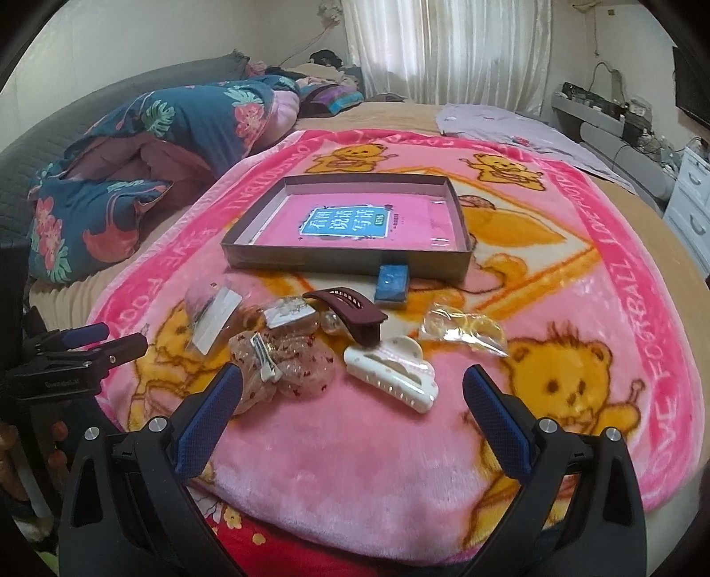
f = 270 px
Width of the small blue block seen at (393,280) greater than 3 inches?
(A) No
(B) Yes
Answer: A
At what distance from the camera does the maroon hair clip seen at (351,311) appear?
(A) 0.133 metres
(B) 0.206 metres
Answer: B
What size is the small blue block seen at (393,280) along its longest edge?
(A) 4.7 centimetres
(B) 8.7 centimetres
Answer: A
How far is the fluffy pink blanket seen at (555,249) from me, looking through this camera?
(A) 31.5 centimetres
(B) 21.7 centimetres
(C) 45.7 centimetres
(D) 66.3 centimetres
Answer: A
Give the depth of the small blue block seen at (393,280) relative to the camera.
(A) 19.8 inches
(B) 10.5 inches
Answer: B
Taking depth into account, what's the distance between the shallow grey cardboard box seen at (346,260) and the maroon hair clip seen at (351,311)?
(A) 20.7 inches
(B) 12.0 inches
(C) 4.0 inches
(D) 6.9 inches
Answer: C
